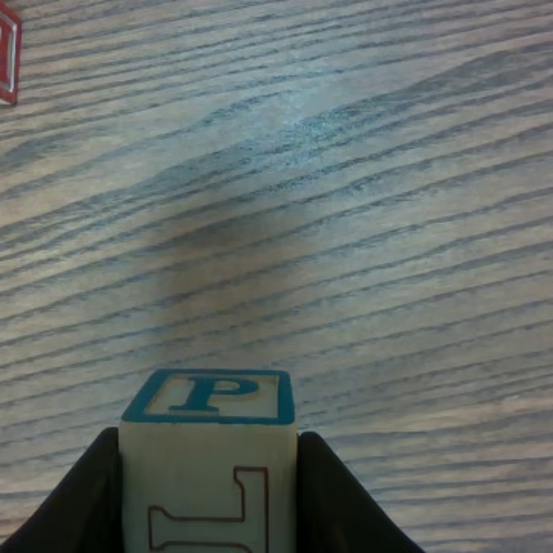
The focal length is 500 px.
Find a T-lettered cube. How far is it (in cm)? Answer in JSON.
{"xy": [208, 438], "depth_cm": 7.9}
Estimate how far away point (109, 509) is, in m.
0.065
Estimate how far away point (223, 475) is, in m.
0.079
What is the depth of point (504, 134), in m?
0.167
